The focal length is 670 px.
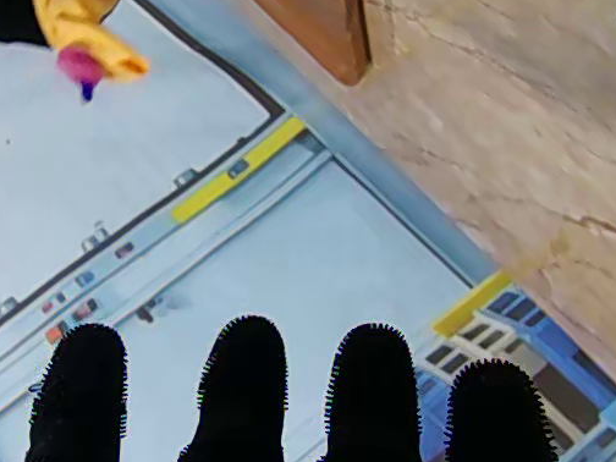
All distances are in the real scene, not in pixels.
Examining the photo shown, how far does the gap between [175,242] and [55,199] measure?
132 mm

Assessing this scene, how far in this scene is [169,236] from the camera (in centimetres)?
55.6

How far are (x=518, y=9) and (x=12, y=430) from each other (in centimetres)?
44.3

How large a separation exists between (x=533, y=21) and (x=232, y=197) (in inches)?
13.21

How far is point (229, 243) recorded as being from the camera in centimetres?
54.7

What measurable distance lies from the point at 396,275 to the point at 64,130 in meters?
0.350

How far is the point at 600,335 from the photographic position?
0.432m

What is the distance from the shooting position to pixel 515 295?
1.645 ft

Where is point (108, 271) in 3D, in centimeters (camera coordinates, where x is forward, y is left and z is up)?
(54.6, 16.9, -3.5)

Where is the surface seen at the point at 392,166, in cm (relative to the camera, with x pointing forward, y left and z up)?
(55.7, -6.5, 5.2)

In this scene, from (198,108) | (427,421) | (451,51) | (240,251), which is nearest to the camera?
(451,51)

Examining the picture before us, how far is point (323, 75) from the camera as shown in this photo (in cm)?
55.8

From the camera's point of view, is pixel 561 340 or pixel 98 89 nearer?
pixel 561 340

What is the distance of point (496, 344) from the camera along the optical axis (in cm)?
48.6

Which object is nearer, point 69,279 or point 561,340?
point 561,340

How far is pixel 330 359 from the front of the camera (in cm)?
49.2

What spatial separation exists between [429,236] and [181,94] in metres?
0.270

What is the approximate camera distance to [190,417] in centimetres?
48.1

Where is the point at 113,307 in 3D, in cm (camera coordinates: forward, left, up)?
(52.9, 16.0, -6.3)

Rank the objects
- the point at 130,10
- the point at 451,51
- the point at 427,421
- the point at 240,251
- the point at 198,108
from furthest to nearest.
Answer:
the point at 130,10
the point at 198,108
the point at 240,251
the point at 427,421
the point at 451,51

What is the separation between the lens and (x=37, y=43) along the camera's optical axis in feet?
1.212

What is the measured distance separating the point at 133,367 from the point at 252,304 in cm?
10.4

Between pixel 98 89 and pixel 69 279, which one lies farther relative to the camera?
pixel 98 89
